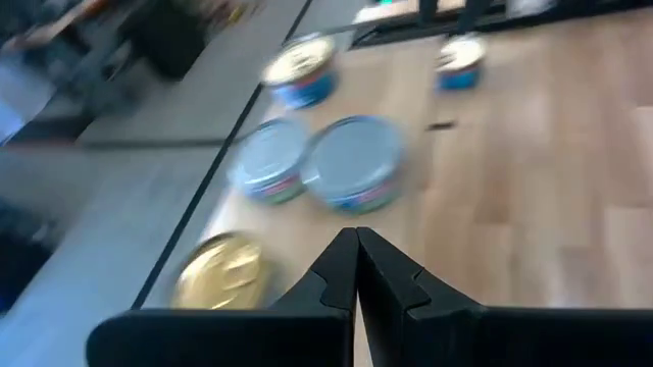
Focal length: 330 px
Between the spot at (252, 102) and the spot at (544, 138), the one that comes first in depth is the spot at (544, 138).
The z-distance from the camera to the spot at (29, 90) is 12.0 feet.
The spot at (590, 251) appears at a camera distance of 1.1 feet.
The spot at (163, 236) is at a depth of 6.4 feet.
